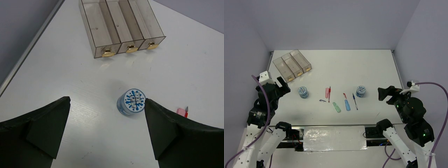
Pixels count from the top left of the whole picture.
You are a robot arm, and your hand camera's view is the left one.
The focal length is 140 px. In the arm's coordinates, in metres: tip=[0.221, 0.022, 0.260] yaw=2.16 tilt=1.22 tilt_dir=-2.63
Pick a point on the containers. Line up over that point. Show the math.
Containers: at (120, 25)
Going straight down, the gripper lands at: (90, 120)
Error right in the picture ≈ 0.089 m
Error up in the picture ≈ 0.338 m
Picture right, in the arm's axes = (cos(yaw), sin(yaw)) = (cos(2.16), sin(2.16)) = (-0.556, 0.831)
Picture up, in the arm's axes = (-sin(yaw), cos(yaw)) = (-0.831, -0.556)
Move = error right * picture right + error up * picture up = 0.089 * (-0.556, 0.831) + 0.338 * (-0.831, -0.556) = (-0.330, -0.114) m
New position = tip + move = (0.221, 0.022) + (-0.330, -0.114) = (-0.109, -0.092) m
Length of the move = sqrt((-0.330)^2 + (-0.114)^2) = 0.349 m
Lined up before the move (within 0.02 m)? 0.349 >= 0.02, so no
